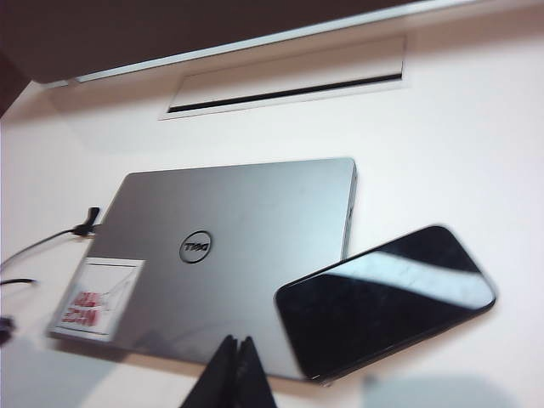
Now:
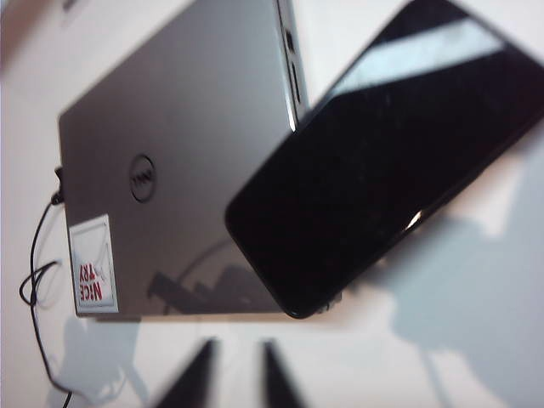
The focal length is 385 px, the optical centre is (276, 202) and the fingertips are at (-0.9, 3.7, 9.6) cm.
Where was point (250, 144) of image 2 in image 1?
[302, 259]
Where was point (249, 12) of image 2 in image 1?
[332, 186]
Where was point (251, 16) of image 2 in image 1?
[332, 188]
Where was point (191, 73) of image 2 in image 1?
[273, 201]
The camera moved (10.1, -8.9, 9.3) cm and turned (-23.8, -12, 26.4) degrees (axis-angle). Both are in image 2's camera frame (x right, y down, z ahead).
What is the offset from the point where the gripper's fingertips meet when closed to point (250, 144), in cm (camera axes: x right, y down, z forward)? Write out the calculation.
In image 1: (302, 259)
Lens distortion: small
Corrected for the turn = (302, 259) rotated by (23.8, 12, -26.4) degrees = (372, 61)
Shift in x = 372 − 250 = 122 px
Pixels from centre = 372 − 276 = 96 px
Depth = (focal length × move right − pixels from centre × move ahead) ÷ shift = (385 × 10.1 − 96 × 9.3) ÷ 122 = (3888.5 − 892.8) ÷ 122 = 2995.7 ÷ 122 = 24.6 cm
Right of the camera = (x − centre x) × depth ÷ focal length = (250 − 276) × 24.6 ÷ 385 = -1.7 cm
Down from the camera = (y − centre y) × depth ÷ focal length = (144 − 202) × 24.6 ÷ 385 = -3.7 cm
Offset = (right, down, depth) − fingertips = (-1.7, -3.7, 24.6) − (-0.9, 3.7, 9.6) = (-0.8, -7.4, 15.0) cm
Would the fingertips close on that exact spot? no
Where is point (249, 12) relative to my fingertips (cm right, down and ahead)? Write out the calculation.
In image 1: (332, 186)
Lens distortion: small
Corrected for the turn = (332, 186) rotated by (23.8, 12, -26.4) degrees = (372, -38)
Shift in x = 372 − 249 = 123 px
Pixels from centre = 372 − 276 = 96 px
Depth = (focal length × move right − pixels from centre × move ahead) ÷ shift = (385 × 10.1 − 96 × 9.3) ÷ 123 = (3888.5 − 892.8) ÷ 123 = 2995.7 ÷ 123 = 24.4 cm
Right of the camera = (x − centre x) × depth ÷ focal length = (249 − 276) × 24.4 ÷ 385 = -1.7 cm
Down from the camera = (y − centre y) × depth ÷ focal length = (12 − 202) × 24.4 ÷ 385 = -12.0 cm
Offset = (right, down, depth) − fingertips = (-1.7, -12.0, 24.4) − (-0.9, 3.7, 9.6) = (-0.8, -15.7, 14.8) cm
Would the fingertips close on that exact spot? no
